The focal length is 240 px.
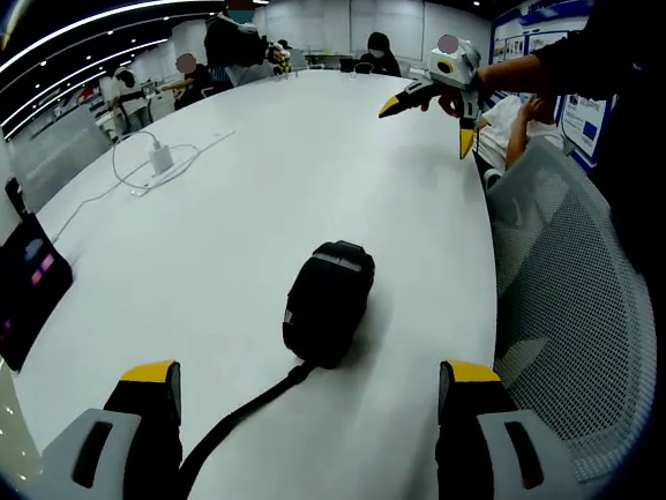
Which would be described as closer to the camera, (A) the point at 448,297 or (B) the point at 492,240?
(A) the point at 448,297

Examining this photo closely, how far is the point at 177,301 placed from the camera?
221 mm

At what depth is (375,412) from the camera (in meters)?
0.161

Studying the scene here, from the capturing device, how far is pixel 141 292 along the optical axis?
222 mm

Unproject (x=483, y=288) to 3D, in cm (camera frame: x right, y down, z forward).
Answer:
(17.9, 4.4, 24.8)

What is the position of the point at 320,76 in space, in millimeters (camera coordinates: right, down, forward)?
(-60, -1079, 1244)

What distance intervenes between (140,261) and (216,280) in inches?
5.24

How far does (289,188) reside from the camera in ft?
1.175

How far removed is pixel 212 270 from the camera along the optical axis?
0.252m

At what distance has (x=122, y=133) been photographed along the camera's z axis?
1652 mm

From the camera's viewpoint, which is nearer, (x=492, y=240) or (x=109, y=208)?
(x=492, y=240)

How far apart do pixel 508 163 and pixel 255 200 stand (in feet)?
3.304

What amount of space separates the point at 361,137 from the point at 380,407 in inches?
20.08

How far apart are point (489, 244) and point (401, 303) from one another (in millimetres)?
176

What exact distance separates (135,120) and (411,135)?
109.68 inches

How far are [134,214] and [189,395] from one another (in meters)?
0.338

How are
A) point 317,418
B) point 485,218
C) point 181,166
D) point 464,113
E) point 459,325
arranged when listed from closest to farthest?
point 317,418
point 459,325
point 464,113
point 485,218
point 181,166

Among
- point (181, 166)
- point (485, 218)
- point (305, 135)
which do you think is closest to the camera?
point (485, 218)

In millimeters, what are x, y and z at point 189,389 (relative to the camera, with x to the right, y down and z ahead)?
(-124, 124, 162)

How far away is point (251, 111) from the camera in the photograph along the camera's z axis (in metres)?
0.680

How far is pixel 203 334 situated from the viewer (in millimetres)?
201

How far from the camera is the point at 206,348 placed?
191 mm

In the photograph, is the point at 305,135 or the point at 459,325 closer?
the point at 459,325
